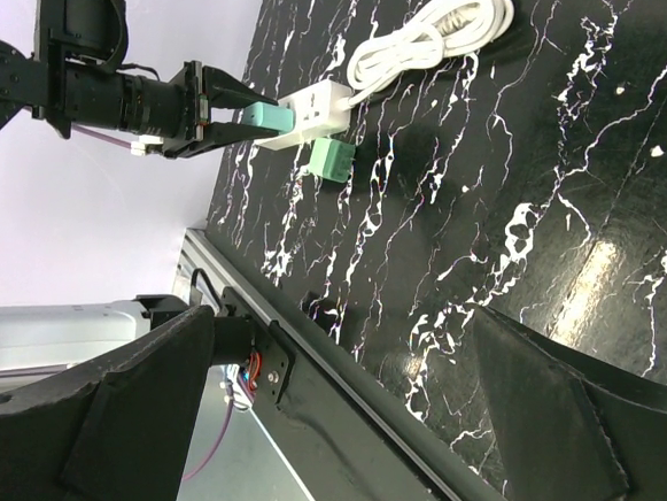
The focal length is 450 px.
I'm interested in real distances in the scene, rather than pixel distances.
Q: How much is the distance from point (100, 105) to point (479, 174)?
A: 34.6 centimeters
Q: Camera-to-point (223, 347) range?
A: 55.8 centimeters
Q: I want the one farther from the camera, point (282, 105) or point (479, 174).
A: point (282, 105)
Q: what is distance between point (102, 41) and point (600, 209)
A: 43.3 centimeters
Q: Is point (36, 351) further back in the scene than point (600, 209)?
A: yes
